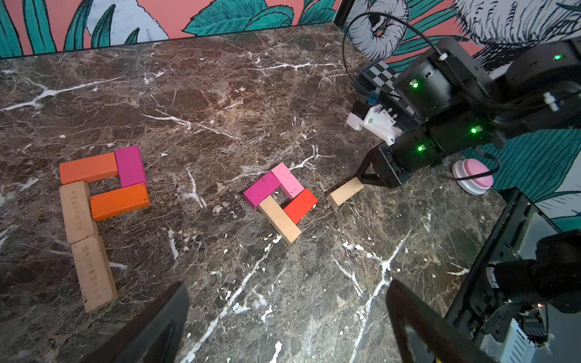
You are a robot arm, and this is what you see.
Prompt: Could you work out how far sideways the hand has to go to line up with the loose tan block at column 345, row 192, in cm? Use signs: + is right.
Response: +11.0

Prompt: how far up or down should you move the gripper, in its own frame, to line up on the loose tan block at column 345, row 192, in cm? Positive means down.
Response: +10.6

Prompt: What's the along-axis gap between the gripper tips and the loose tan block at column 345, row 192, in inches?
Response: 10.2

